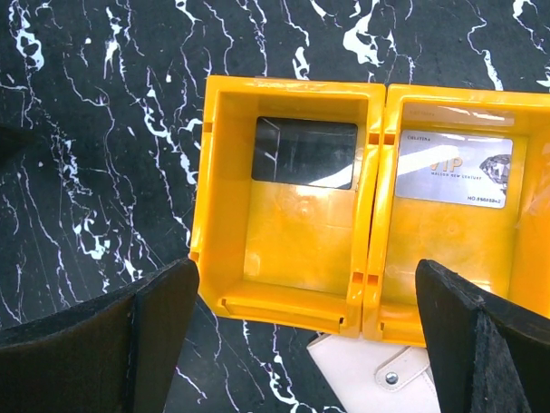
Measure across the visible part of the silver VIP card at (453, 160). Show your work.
Physical size ≈ 5.4 cm
Edges: (449, 202), (457, 134)
Size in pixels = √((457 − 449)² + (202 − 134)²) = 68 px
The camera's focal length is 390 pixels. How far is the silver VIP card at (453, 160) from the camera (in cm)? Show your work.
Depth = focal length × physical size / size in pixels = 390 × 5.4 / 68 = 31.0 cm
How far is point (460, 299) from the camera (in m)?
0.102
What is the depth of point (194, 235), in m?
0.269
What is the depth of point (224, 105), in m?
0.267
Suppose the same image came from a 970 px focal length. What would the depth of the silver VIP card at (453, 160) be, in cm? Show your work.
Depth = focal length × physical size / size in pixels = 970 × 5.4 / 68 = 77.0 cm
